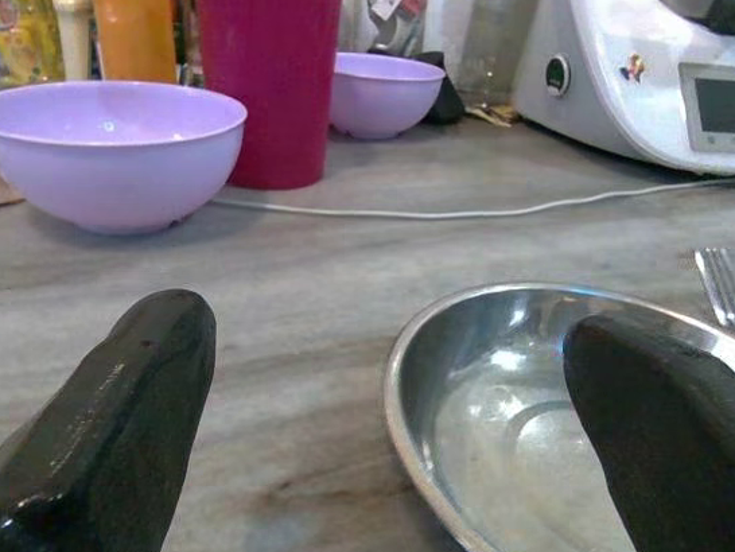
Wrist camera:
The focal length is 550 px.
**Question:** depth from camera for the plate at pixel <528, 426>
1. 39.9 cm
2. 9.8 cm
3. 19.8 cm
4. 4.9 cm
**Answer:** 3.

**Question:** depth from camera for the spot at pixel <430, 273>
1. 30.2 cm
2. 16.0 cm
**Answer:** 1.

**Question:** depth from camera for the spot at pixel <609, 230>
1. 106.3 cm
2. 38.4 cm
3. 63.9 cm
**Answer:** 2.

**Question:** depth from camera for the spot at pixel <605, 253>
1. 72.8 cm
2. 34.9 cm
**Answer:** 2.

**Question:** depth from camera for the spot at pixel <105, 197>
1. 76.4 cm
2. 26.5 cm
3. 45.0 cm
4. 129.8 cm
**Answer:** 2.

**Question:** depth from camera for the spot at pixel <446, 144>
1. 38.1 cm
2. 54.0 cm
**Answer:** 2.

